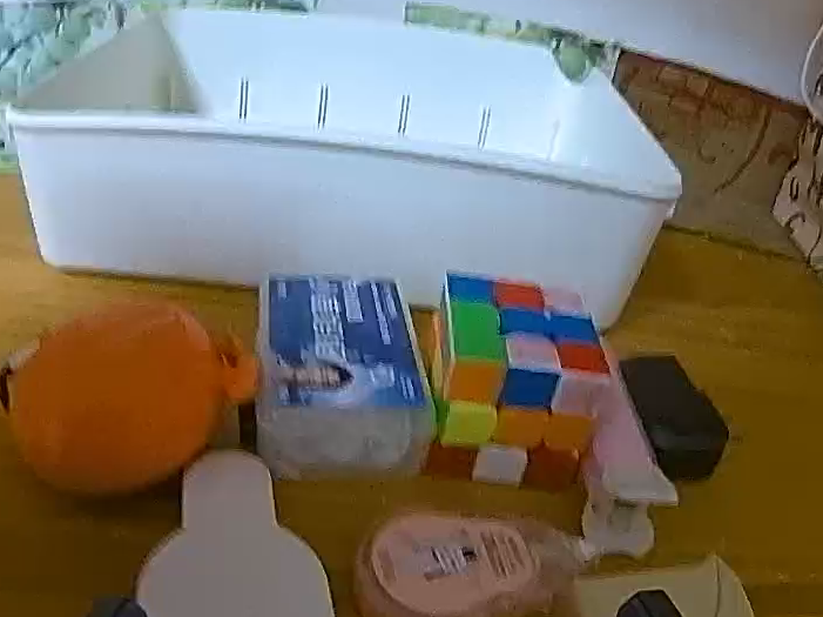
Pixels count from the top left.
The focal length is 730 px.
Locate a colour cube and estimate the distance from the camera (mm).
<517, 379>, 231 mm
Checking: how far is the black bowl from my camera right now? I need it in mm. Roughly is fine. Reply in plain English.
This image doesn't seem to have a black bowl in it.
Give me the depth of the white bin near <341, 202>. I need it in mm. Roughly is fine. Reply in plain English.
Roughly 299 mm from the viewpoint.
